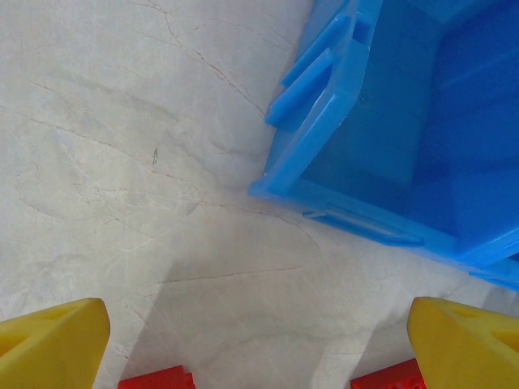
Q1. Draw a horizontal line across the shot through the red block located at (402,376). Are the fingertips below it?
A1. no

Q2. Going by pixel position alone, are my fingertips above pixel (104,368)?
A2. yes

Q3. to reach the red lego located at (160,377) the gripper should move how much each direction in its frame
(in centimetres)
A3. left: 5.7, then down: 11.0, then forward: 5.5

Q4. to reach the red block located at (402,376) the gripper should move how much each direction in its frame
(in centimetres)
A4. right: 10.9, then down: 15.1, then forward: 8.3

